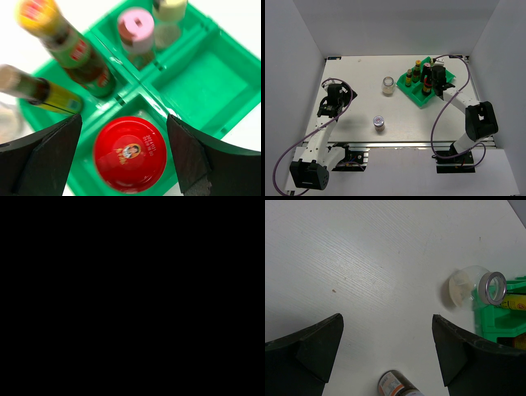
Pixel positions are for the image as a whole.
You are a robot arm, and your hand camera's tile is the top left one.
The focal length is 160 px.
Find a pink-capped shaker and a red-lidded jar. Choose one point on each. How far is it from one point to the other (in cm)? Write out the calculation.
Pink-capped shaker: at (135, 30), depth ≈ 20.0 cm
Red-lidded jar: at (129, 153), depth ≈ 13.0 cm
Difference in the image plane ≈ 13.0 cm
Depth difference = 20.0 - 13.0 = 7.0 cm
Straight-line distance = √(difference in the image plane² + depth difference²) = √(13.0² + 7.0²) = 14.8 cm
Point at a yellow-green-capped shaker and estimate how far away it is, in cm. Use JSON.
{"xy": [169, 9], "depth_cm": 20.7}
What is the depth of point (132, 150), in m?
0.130
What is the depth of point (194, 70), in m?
0.294
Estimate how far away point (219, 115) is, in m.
0.252
